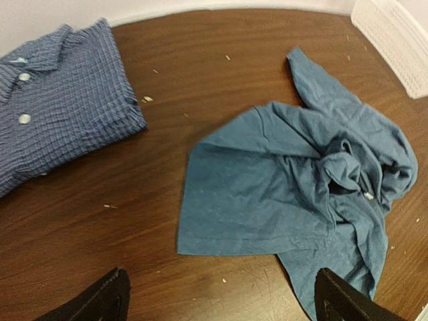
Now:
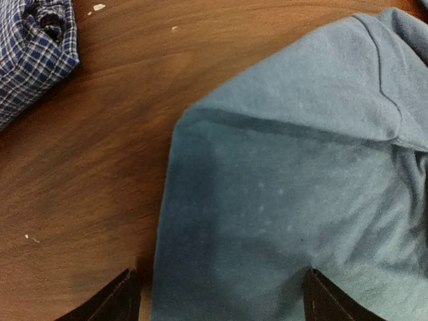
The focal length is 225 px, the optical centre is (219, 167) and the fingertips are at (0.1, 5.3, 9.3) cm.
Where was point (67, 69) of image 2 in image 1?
[142, 126]
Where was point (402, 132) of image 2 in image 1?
[270, 147]
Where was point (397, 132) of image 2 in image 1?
[268, 147]
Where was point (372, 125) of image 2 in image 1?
[258, 146]
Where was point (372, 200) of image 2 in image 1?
[267, 178]
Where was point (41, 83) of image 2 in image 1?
[130, 130]
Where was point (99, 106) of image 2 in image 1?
[155, 143]
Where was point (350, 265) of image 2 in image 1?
[261, 201]
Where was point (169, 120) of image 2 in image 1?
[186, 150]
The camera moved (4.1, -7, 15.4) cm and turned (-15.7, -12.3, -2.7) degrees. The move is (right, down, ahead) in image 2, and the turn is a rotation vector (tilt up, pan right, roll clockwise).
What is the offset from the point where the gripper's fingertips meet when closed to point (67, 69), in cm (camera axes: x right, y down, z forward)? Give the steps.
Match in image 1: (142, 126)
Lens distortion: too large to triangulate
Depth by eye ≈ 8.6 cm
Right of the camera ≈ -7.5 cm
Down from the camera ≈ -4.8 cm
Offset = (right, down, depth) − fingertips = (-7.5, -4.8, 8.6) − (0.1, 5.3, 9.3) = (-7.6, -10.1, -0.7) cm
Between the fingers? no
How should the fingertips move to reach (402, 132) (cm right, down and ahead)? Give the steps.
Match in image 1: (270, 147)
Lens distortion: too large to triangulate
Depth by eye ≈ 8.4 cm
Right of the camera ≈ 8.9 cm
Down from the camera ≈ -1.7 cm
Offset = (right, down, depth) − fingertips = (8.9, -1.7, 8.4) − (0.1, 5.3, 9.3) = (8.8, -7.0, -0.9) cm
Between the fingers? no
